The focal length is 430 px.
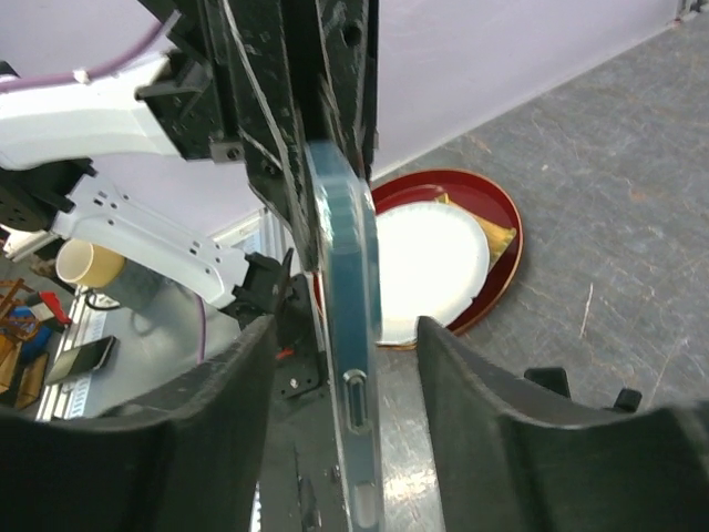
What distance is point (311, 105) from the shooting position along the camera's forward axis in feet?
0.489

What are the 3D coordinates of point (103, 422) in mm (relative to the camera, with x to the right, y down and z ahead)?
(-36, 23, 63)

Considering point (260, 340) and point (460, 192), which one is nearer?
point (260, 340)

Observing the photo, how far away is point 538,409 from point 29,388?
2.874 m

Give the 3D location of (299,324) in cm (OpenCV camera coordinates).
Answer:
(-7.4, 8.1, 61.0)

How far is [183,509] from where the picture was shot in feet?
0.222

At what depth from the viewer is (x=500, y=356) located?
0.486m

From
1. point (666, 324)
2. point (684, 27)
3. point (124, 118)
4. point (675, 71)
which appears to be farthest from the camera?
point (684, 27)

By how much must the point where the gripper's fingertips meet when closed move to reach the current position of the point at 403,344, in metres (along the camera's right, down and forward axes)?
(0.062, 0.069, 0.354)

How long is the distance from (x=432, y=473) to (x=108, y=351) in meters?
0.635

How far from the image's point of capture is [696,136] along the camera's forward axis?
533 millimetres

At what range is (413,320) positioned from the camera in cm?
49.9

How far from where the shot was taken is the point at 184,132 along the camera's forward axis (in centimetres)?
29.0

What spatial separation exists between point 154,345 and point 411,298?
48.2 centimetres

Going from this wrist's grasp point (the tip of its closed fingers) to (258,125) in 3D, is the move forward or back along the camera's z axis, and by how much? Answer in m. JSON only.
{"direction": "forward", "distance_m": 0.027}

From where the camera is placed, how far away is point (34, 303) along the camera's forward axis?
0.887 metres

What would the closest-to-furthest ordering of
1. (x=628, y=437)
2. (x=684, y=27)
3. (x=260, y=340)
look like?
(x=628, y=437) < (x=260, y=340) < (x=684, y=27)

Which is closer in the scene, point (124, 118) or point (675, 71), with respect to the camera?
point (124, 118)

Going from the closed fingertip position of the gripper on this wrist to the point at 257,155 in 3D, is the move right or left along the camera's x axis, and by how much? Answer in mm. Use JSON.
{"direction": "left", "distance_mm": 39}

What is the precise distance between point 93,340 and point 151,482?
0.909m

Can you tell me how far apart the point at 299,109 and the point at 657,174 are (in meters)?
0.549

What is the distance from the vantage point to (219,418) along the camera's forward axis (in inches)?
3.34

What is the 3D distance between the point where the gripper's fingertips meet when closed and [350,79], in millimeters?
86

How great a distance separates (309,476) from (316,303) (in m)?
0.228

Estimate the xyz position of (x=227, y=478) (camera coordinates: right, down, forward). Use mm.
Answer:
(-26, 44, 90)

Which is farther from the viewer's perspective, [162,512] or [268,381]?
[268,381]

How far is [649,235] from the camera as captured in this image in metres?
0.488
